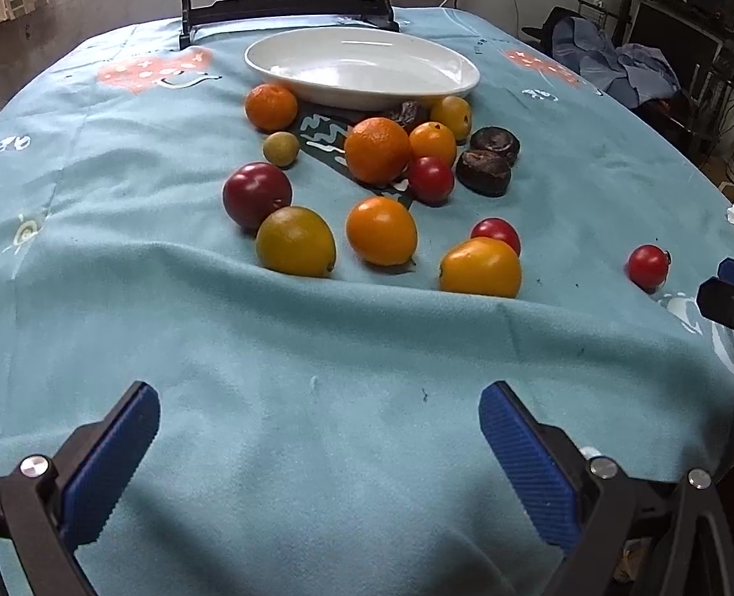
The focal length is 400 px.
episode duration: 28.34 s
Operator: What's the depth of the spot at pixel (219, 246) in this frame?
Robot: From the lens, the spot at pixel (219, 246) is about 21.2 cm away.
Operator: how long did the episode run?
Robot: The episode ran for 28.34 s.
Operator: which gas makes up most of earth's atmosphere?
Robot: Nitrogen makes up most of it, at about 78 percent.
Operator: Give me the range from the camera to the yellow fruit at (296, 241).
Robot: The distance between the lens and the yellow fruit at (296, 241) is 18.0 cm.
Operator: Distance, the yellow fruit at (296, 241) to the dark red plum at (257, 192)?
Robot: The Euclidean distance from the yellow fruit at (296, 241) to the dark red plum at (257, 192) measures 4.6 cm.
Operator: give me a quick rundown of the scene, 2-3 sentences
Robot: A table covered with a patterned blue-green cloth holds a loose group of round fruits in orange, yellow, red and dark brown. Behind them is a shallow white dish, and dark gripper jaws with blue pads reach in from the bottom. The background looks like a cluttered room with some clothing piled at the upper right.
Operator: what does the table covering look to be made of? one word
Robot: Fabric
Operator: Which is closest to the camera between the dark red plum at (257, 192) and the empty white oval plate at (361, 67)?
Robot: Of the dark red plum at (257, 192) and the empty white oval plate at (361, 67), nearest the camera position is the dark red plum.
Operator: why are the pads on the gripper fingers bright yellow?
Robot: They aren't yellow, the pads on the gripper fingers are blue.
